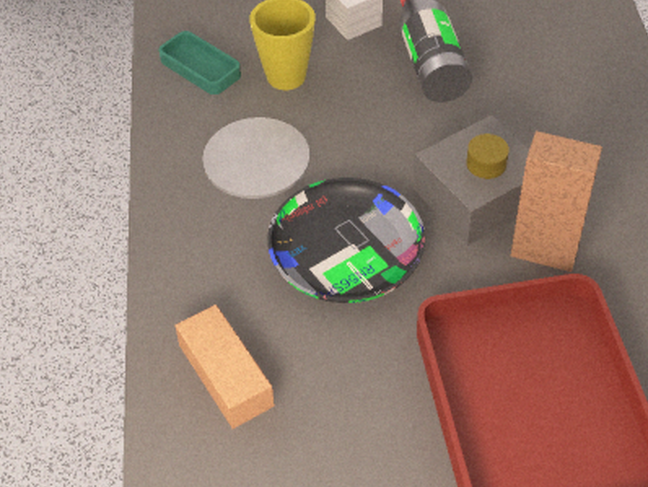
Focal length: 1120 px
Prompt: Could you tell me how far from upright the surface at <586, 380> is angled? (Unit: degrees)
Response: 90

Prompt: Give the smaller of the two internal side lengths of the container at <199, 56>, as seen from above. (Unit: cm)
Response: 3.6

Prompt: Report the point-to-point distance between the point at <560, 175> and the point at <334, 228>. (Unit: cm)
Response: 21.6

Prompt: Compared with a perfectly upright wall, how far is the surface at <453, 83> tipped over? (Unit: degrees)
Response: 0

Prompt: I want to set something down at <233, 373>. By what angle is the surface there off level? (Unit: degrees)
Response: 0

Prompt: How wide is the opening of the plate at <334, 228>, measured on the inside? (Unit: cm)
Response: 12.9

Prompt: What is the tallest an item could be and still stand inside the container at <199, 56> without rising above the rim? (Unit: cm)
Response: 1.1

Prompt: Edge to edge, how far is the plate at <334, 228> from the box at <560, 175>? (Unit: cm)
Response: 7.5

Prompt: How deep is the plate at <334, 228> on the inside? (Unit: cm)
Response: 1.6

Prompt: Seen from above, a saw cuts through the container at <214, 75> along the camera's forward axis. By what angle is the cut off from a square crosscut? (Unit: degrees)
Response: 41

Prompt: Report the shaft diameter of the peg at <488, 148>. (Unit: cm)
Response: 3.5

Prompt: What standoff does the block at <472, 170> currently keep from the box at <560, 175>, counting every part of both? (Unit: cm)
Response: 1.1

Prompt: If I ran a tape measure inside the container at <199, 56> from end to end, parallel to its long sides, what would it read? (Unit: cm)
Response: 7.7

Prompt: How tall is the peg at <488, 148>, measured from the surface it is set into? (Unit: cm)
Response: 2.0

